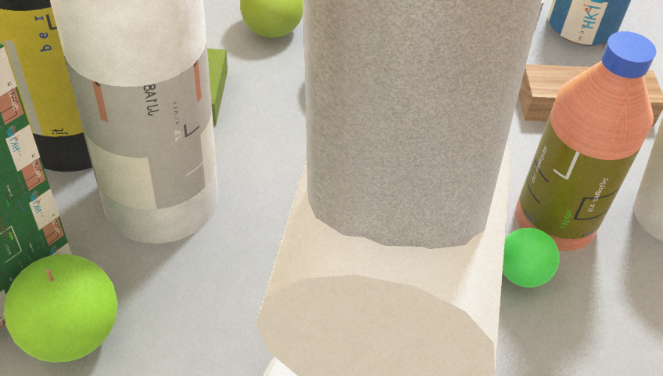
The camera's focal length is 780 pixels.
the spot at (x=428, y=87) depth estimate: 229 millimeters
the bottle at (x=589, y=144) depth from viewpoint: 515 millimeters
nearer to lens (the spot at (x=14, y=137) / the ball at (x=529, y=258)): the spot at (x=14, y=137)
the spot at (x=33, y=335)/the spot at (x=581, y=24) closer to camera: the spot at (x=33, y=335)
